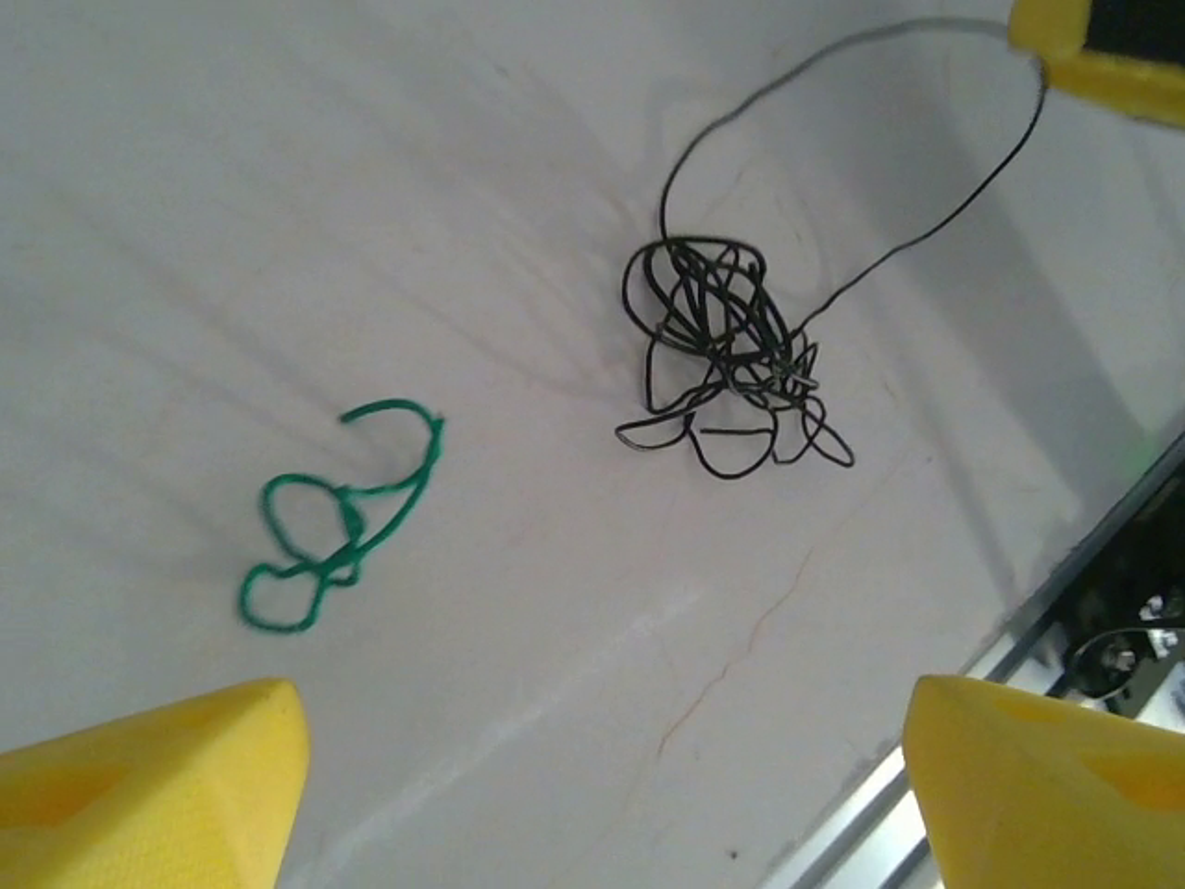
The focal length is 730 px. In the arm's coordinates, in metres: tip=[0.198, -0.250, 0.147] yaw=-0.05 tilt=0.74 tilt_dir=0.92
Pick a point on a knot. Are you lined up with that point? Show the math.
Knot: at (723, 352)
Going straight down, the gripper lands at: (398, 625)
Offset right in the picture ~ 0.110 m
Offset up in the picture ~ 0.090 m
Picture right, in the arm's axes = (cos(yaw), sin(yaw)) = (cos(-0.05), sin(-0.05)) = (0.999, -0.050)
Picture up, in the arm's axes = (-sin(yaw), cos(yaw)) = (0.050, 0.999)
Move = offset right * picture right + offset up * picture up = 0.110 * (0.999, -0.050) + 0.090 * (0.050, 0.999) = (0.114, 0.084) m
Goal = tip + move = (0.198, -0.250) + (0.114, 0.084) = (0.312, -0.166) m
Distance to move = sqrt(0.114**2 + 0.084**2) = 0.142 m
Lined up (within 0.02 m)? 0.142 >= 0.02, so no
